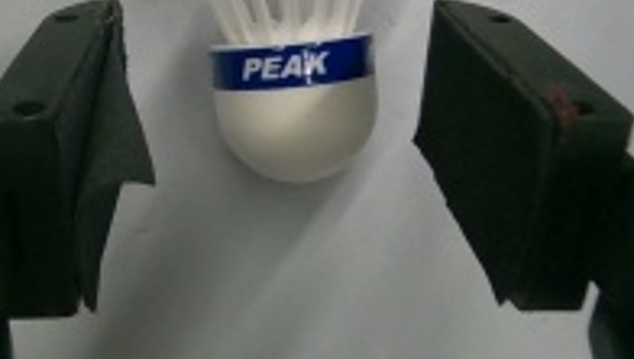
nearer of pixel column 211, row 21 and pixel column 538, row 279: pixel column 538, row 279
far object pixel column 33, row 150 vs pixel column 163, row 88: pixel column 163, row 88
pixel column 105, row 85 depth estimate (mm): 90
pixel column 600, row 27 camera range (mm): 144
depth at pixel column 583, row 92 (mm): 81
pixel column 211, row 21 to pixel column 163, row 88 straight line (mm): 15
